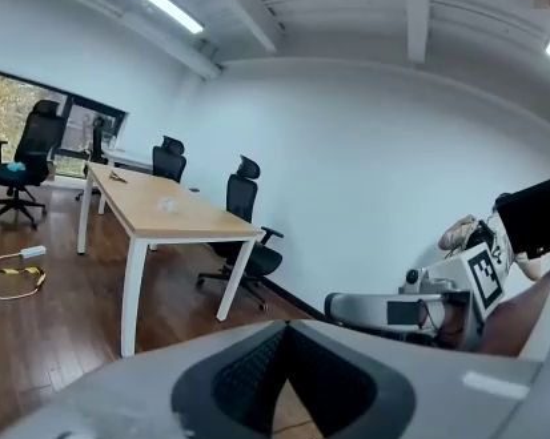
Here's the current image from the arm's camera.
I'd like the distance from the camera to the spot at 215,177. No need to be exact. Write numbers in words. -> two hundred fifty-six centimetres
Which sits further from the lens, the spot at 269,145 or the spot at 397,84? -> the spot at 269,145
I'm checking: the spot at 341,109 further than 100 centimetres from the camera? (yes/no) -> yes
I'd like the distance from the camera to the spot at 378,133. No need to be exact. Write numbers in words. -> one hundred sixty-two centimetres
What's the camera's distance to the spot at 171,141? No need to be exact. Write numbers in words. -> two hundred one centimetres
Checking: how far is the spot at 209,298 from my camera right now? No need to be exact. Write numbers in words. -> one hundred fifty-seven centimetres
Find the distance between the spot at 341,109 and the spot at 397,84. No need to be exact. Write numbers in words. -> sixty-one centimetres
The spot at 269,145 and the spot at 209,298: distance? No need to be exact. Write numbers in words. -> one hundred sixty-eight centimetres
